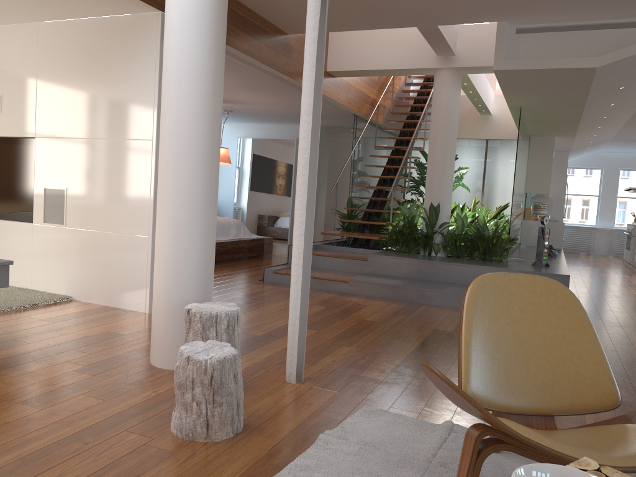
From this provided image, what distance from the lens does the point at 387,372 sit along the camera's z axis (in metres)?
3.17

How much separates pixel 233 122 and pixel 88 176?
6828 millimetres

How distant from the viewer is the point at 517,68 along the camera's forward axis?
5073 millimetres

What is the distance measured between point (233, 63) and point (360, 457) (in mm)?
4816

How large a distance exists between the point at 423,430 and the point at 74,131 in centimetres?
363

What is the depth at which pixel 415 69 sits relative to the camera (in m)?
6.59

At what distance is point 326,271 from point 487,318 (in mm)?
4357

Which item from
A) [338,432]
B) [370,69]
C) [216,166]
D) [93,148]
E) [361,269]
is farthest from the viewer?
[370,69]

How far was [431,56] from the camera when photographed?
6475 millimetres

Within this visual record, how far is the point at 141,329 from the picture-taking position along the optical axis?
12.3ft

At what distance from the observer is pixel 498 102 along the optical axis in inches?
404

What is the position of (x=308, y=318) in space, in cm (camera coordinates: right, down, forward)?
(-7, 64, 444)

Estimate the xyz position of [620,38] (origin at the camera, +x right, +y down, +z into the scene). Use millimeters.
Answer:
(2663, -1766, 4855)

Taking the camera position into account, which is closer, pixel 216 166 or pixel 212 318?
pixel 212 318

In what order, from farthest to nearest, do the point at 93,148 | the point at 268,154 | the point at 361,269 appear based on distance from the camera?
1. the point at 268,154
2. the point at 361,269
3. the point at 93,148

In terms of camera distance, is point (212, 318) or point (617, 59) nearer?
point (212, 318)

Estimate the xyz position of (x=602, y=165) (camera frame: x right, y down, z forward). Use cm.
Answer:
(704, -181, 1365)

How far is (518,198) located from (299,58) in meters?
3.95

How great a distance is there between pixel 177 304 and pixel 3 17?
10.5 ft

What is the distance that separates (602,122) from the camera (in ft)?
27.3

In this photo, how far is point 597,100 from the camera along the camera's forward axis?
644 cm

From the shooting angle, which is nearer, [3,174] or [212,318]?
[212,318]

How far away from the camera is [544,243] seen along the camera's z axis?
609 centimetres
